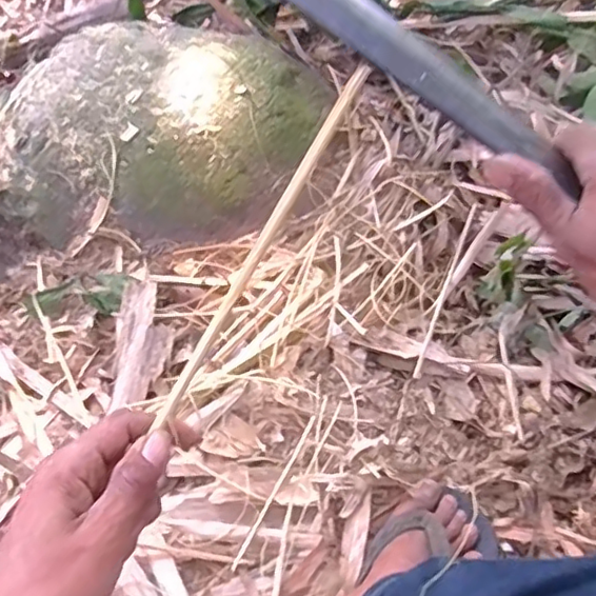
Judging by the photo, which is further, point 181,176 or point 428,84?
point 181,176

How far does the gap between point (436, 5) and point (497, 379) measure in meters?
0.63

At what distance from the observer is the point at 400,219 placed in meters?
0.85

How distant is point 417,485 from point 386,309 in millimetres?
224

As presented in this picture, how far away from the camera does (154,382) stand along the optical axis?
2.474 ft

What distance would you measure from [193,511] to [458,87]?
507 mm

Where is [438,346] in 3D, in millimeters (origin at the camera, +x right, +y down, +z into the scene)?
(168, 59, 758)

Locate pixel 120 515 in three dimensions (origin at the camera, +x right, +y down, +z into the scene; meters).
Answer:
(-0.079, 0.097, 0.284)

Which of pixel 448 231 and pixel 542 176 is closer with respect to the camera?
pixel 542 176

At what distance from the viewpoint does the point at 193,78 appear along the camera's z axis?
83.9cm

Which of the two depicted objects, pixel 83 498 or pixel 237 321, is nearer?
pixel 83 498

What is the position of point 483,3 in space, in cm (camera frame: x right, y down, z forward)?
(29.3, -46.4, 99.8)

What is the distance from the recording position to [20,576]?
261 millimetres

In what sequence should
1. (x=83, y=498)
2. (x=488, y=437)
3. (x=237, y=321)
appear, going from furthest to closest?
1. (x=237, y=321)
2. (x=488, y=437)
3. (x=83, y=498)

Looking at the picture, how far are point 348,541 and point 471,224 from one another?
18.10 inches

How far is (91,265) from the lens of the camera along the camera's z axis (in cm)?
83.6

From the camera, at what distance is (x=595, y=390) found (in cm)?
68.8

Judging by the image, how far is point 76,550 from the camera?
26.7 centimetres

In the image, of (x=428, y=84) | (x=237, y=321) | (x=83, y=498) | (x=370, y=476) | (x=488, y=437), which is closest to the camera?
(x=83, y=498)

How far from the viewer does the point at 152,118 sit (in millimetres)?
821

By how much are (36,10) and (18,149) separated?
1107 millimetres

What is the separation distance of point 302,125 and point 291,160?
0.05 meters

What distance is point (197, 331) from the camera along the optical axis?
0.80m
